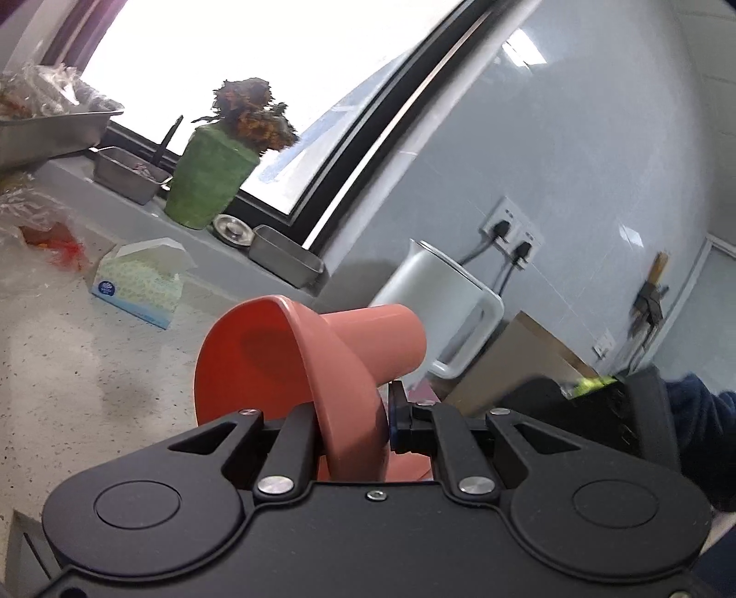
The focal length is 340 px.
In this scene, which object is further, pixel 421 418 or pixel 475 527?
pixel 421 418

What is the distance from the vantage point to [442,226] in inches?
22.16

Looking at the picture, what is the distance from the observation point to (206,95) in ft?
1.719

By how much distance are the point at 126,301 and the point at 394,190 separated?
41.5 cm

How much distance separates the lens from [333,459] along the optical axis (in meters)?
0.089

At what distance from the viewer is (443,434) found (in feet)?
0.267

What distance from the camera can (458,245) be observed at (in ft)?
1.934

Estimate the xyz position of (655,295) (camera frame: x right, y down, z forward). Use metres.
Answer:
(0.971, -0.033, 0.906)

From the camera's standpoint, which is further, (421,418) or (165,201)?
(165,201)

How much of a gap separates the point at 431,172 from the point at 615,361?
42.50 inches

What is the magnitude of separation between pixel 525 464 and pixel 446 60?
686 mm

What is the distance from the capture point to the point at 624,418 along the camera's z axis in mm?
163

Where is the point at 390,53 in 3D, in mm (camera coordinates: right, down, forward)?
(28, -533, 585)

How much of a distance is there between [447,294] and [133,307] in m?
0.409

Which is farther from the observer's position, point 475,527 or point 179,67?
point 179,67

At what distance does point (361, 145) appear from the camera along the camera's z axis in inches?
23.34

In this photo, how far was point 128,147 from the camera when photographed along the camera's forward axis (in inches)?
18.49

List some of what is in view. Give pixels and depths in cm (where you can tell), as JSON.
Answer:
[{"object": "tissue box", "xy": [137, 285], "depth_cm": 35.0}, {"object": "orange bowl", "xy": [294, 368]}]
